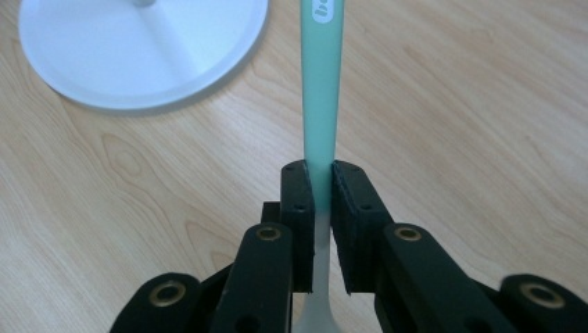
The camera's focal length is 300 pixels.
Operator: i need the depth for the spot at <416, 222>
Use a full sentence.
Robot: The camera is separated from the spot at <416, 222> by 21.0cm.
Operator: how much further back is the spot at <88, 278> compared to the spot at <383, 296>
Use a full sentence.
Robot: The distance from the camera to the spot at <88, 278> exceeds that to the spot at <383, 296> by 12.6cm.
Operator: From where the camera stands, is the spot at <395, 290> or the spot at <494, 276> closer? Use a full sentence.
Robot: For the spot at <395, 290> versus the spot at <494, 276>, closer to the camera is the spot at <395, 290>.
Operator: I need to know: is the spot at <469, 133> over 10cm from the camera? Reply YES or NO.
Robot: YES
Operator: For this image, determine the depth of the spot at <455, 54>. Use a full sentence.
Robot: The scene depth at the spot at <455, 54> is 25.0cm.
Operator: distance the spot at <383, 296> and the spot at <395, 290>
Use a full sentence.
Robot: distance from the spot at <383, 296> to the spot at <395, 290> is roughly 0.8cm
Operator: What is the direct line distance between the spot at <455, 54> and the spot at <469, 133>? Use a full sentence.
Robot: In the real scene, the spot at <455, 54> and the spot at <469, 133> are separated by 7.2cm, point to point.
